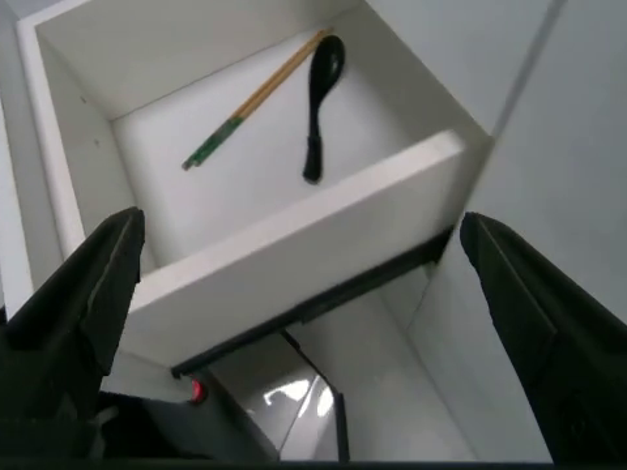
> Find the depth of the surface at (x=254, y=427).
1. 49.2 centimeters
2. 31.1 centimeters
1
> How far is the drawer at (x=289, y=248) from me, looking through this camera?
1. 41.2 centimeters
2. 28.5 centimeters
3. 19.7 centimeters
2
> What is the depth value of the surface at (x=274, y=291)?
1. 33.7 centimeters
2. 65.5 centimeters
1
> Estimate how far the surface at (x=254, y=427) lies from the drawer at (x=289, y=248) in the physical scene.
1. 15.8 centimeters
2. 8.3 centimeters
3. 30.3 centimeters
3
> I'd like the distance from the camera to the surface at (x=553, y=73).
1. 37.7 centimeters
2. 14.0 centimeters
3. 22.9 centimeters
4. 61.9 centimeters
2
